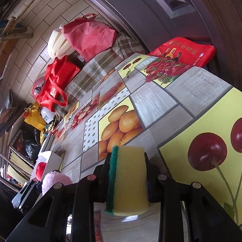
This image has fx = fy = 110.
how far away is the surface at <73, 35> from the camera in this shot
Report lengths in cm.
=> 48.9 cm.
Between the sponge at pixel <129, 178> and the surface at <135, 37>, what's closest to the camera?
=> The sponge at pixel <129, 178>.
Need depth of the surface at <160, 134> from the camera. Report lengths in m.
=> 0.133 m.
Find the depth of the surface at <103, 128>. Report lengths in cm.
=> 24.3 cm.
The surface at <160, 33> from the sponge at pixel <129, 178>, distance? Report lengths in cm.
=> 72.5 cm.
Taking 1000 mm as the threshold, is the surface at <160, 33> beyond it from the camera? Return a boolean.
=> False
